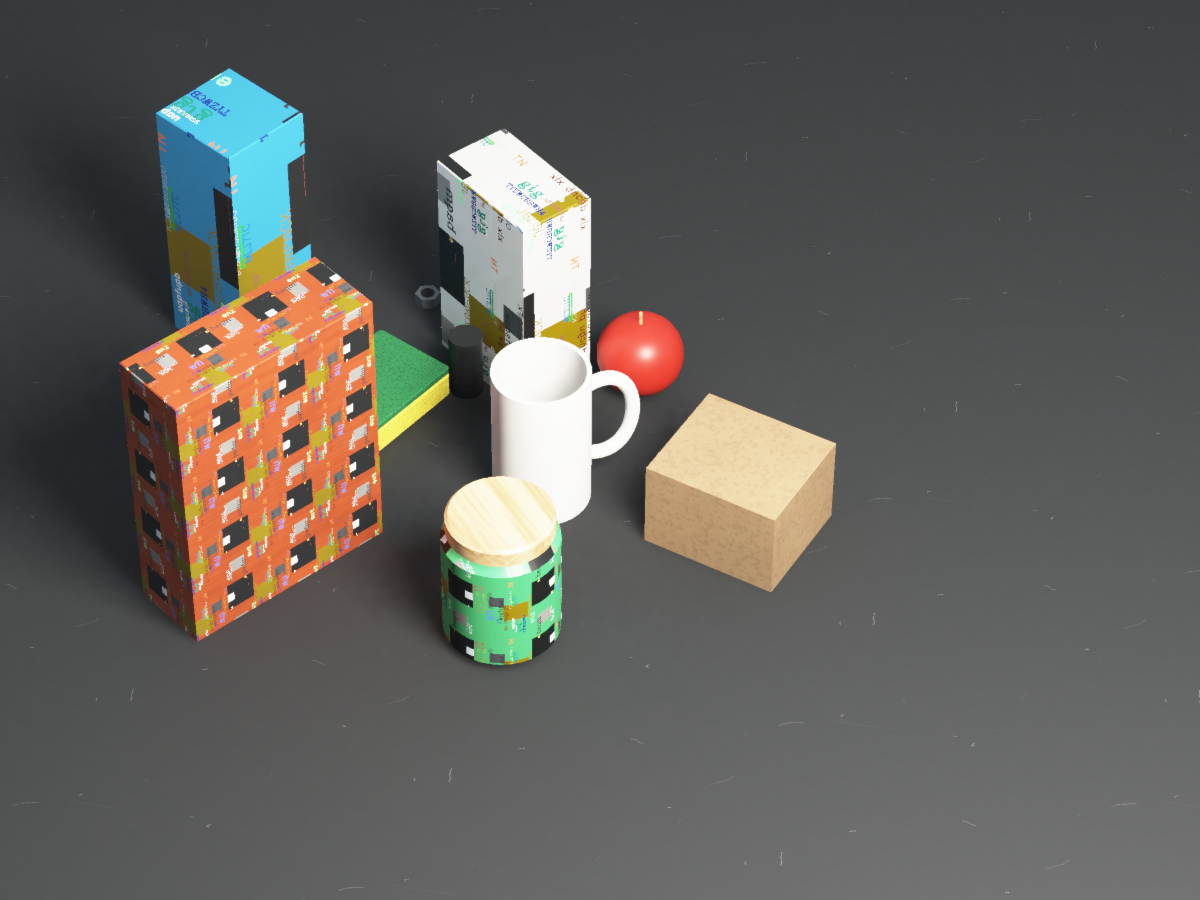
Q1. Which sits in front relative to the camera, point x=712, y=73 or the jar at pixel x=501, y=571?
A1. The jar at pixel x=501, y=571.

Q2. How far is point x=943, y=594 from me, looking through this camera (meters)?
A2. 2.61 metres.

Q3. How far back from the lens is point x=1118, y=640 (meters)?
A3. 2.58 metres.

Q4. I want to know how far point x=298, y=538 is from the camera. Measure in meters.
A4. 2.59 metres.

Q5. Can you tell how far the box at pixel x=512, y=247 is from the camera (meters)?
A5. 2.64 metres.

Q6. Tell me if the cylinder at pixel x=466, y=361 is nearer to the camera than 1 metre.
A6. No.

